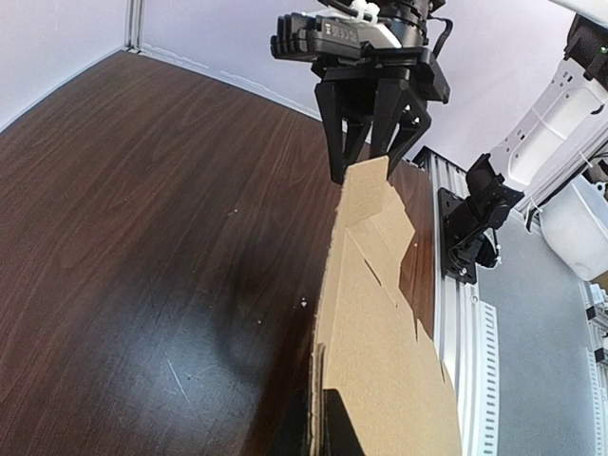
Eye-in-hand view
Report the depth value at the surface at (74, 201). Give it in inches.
~11.0 in
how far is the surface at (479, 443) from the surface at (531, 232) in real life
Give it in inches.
~19.6 in
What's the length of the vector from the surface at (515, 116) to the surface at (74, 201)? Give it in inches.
~27.0 in
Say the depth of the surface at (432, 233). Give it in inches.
~18.6 in
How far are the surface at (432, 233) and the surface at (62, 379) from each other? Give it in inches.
~19.7 in
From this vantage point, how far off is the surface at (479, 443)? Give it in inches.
~12.0 in
